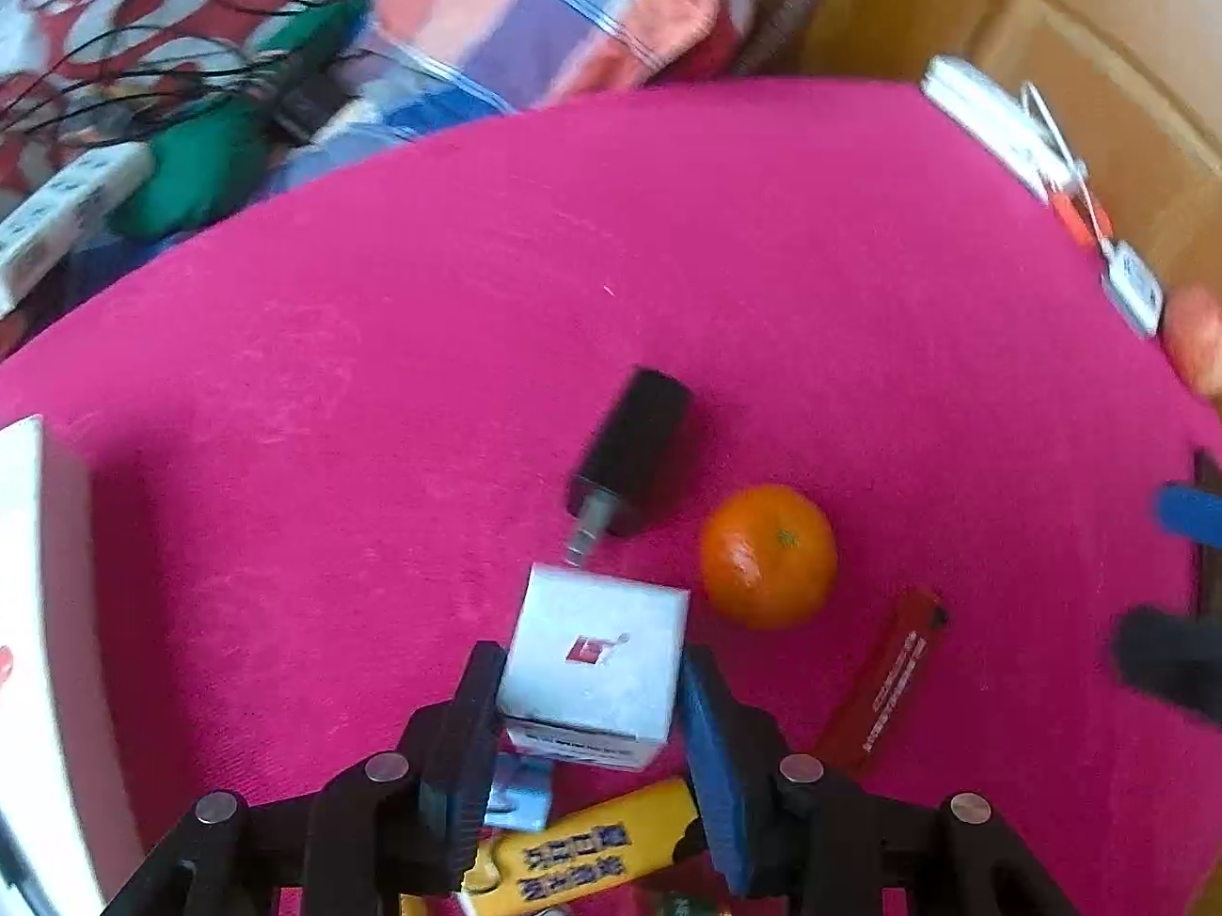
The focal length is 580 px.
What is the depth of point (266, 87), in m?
0.262
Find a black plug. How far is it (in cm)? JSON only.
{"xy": [634, 453], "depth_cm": 15.3}
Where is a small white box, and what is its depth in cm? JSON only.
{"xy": [596, 666], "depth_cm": 10.1}
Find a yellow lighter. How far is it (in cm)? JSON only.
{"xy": [586, 853], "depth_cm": 13.0}
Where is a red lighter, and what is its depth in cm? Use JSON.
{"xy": [884, 685], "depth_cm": 15.5}
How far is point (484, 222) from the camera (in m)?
0.209
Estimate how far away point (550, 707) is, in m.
0.097
